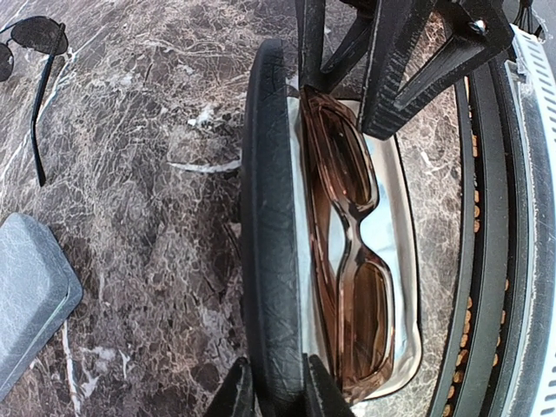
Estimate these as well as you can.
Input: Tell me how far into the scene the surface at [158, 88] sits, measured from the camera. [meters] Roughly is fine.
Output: 0.19 meters
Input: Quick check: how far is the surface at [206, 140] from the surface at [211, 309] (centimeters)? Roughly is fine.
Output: 10 centimeters
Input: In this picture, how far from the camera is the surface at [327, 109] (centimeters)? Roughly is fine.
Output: 14 centimeters
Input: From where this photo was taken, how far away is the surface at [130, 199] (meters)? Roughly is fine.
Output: 0.17 meters
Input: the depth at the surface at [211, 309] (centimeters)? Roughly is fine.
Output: 15 centimeters
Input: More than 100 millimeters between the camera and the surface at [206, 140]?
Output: yep
